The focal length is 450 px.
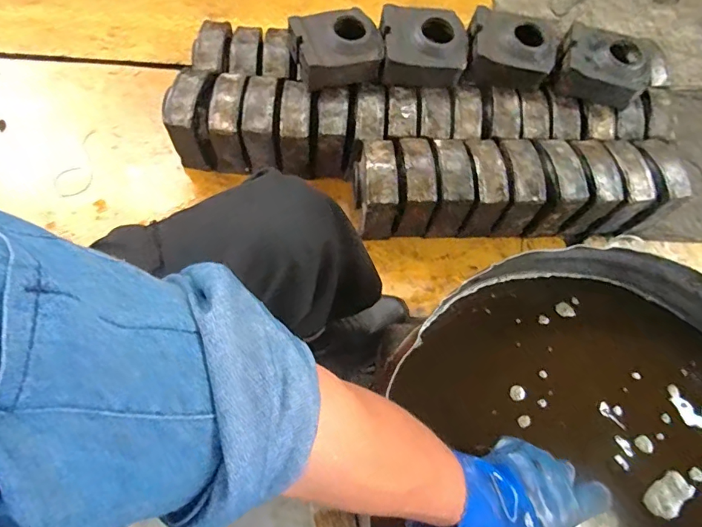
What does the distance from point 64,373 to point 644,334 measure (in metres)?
0.727

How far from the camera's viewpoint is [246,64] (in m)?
1.045

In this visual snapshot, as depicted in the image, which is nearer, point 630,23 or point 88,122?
point 88,122

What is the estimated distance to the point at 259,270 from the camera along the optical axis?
0.418m

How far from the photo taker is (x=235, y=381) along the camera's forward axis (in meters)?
0.202

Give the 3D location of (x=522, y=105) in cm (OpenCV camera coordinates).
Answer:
(38.9, -35.8, 101.4)

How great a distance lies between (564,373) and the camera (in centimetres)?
61.7

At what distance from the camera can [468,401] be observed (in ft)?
2.203

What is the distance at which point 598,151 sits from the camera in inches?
39.06

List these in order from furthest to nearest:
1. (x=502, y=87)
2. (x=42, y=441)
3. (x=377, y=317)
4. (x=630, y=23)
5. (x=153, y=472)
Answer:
(x=630, y=23)
(x=502, y=87)
(x=377, y=317)
(x=153, y=472)
(x=42, y=441)

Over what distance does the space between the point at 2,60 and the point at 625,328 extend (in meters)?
1.650

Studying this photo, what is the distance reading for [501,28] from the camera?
1013 mm

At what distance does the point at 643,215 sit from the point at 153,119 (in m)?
1.236

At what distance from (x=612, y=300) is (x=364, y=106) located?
24.84 inches

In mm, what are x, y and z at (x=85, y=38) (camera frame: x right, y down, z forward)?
(-761, -645, 1284)

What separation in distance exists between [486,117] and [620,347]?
0.589 meters

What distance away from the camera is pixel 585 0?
149.6 cm

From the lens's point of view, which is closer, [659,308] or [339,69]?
[659,308]

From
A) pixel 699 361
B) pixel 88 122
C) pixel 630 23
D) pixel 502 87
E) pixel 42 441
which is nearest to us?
pixel 42 441

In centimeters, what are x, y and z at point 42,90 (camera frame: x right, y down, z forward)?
(-84.6, -47.3, 122.6)

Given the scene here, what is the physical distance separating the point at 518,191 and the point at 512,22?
41.3 centimetres

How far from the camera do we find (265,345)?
0.215 metres

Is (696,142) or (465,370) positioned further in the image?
(696,142)
